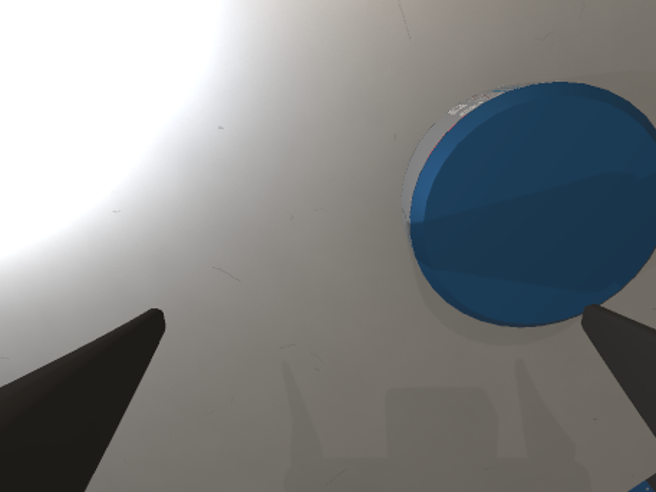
distance from camera to the can at pixel column 536, row 201 (mm):
126
the spot at pixel column 122, row 451 depth estimate (mm):
224
estimated depth of the spot at pixel column 358, row 309 (mm):
184
camera depth of the spot at pixel column 118, row 168 (mm):
167
the spot at pixel column 372, row 148 distance from lens (mm):
158
farther target (the spot at pixel column 292, row 276, the spot at pixel column 319, row 52):
spot at pixel column 292, row 276
the spot at pixel column 211, row 238 depth from viewpoint (mm):
176
measured distance the spot at pixel column 372, row 148 to the can at pixel column 536, row 201 (mm):
63
